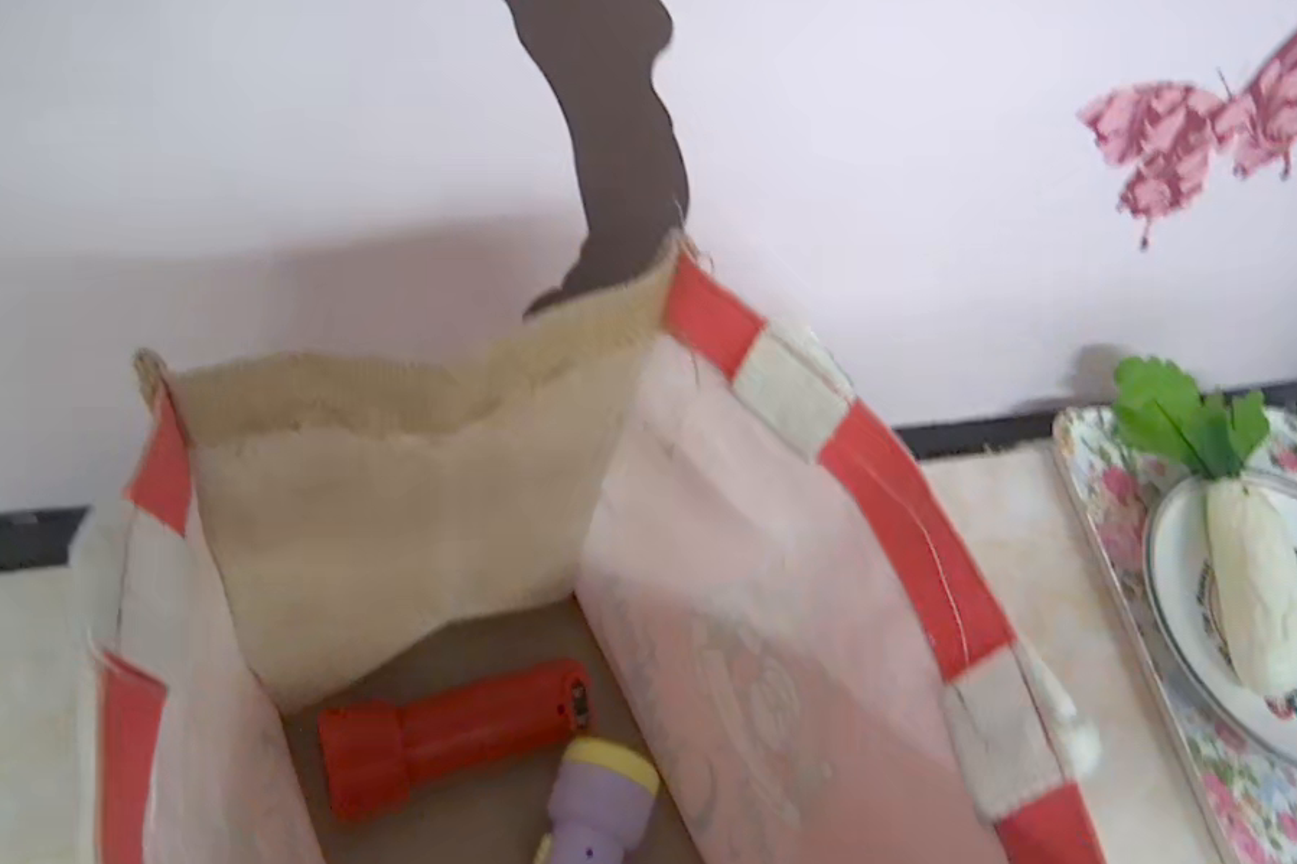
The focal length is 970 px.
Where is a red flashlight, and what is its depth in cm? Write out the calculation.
Position in the image: (388, 747)
Endpoints: (324, 769), (588, 712)
Size in pixels = √((588 - 324)² + (769 - 712)²) = 270 px
Physical size ≈ 11.5 cm
Depth = focal length · physical size / size in pixels = 970 · 11.5 / 270 = 41.3 cm
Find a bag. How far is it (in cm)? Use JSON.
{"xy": [658, 465], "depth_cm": 39.5}
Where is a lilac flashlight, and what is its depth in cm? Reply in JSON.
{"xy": [600, 808], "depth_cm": 41.7}
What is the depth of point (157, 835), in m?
0.225
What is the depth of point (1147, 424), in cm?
64.0
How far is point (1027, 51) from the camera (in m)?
0.470
